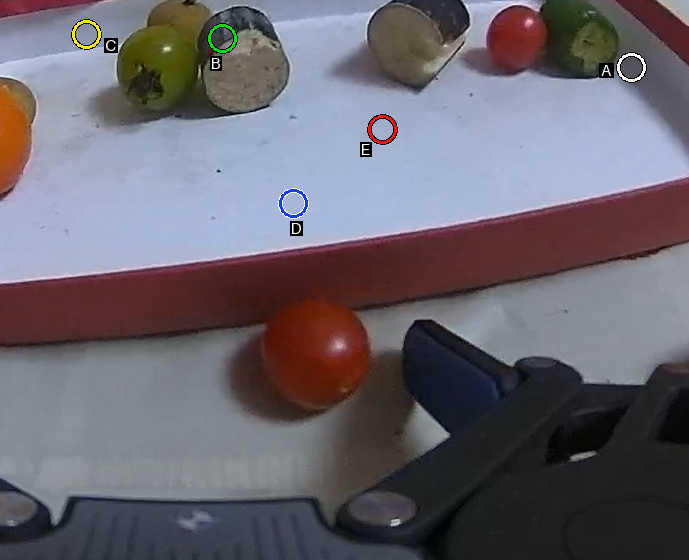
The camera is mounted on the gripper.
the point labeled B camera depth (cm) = 22.2
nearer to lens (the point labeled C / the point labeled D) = point labeled D
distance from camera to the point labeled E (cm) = 23.6
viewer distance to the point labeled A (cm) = 26.7
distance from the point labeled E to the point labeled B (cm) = 6.8
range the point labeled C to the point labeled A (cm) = 26.1
